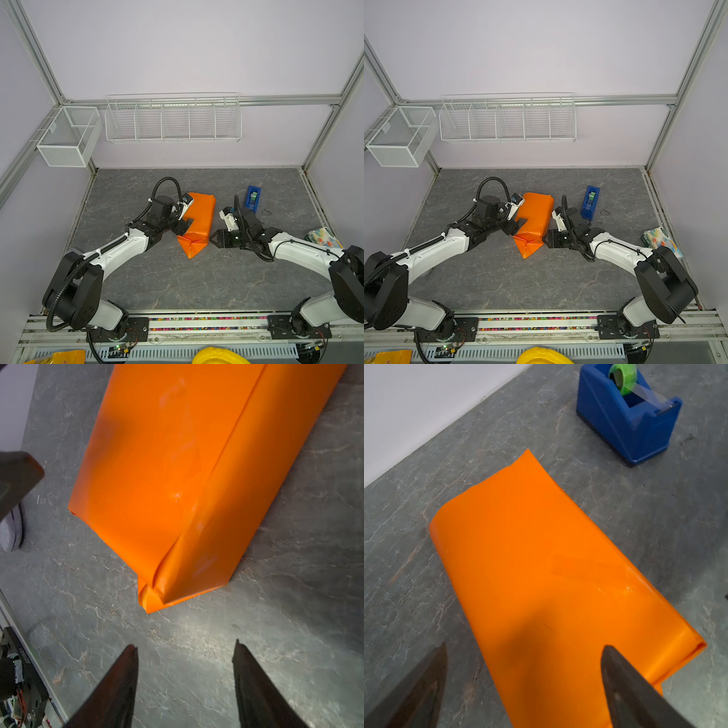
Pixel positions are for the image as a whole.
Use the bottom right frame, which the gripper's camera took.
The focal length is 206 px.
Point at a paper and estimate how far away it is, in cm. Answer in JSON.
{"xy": [538, 569], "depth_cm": 16.8}
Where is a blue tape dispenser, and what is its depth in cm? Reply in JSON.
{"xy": [630, 417], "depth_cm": 26.6}
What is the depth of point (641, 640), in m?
0.134
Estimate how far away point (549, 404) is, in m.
0.384
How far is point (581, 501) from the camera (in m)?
0.283
